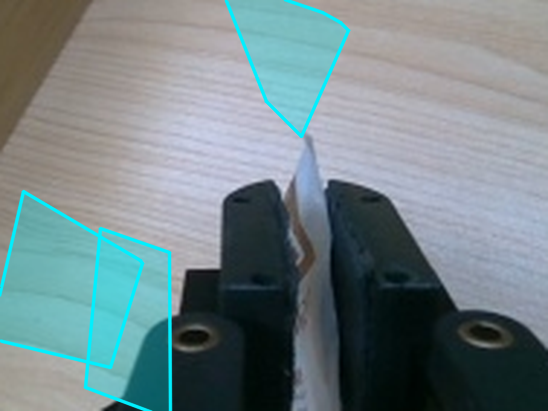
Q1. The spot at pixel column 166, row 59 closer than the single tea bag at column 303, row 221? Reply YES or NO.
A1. NO

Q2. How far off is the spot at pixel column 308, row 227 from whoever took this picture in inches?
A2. 3.9

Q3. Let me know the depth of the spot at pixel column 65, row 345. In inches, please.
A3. 6.5

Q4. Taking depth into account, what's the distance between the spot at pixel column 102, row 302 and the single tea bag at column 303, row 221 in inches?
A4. 3.5

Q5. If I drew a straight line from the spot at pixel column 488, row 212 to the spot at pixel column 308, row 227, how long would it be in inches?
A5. 3.1

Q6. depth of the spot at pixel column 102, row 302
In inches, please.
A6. 6.6

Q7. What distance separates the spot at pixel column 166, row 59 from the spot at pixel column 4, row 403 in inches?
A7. 4.5

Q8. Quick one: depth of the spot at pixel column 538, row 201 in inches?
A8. 6.2

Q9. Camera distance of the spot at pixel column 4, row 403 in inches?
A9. 6.3

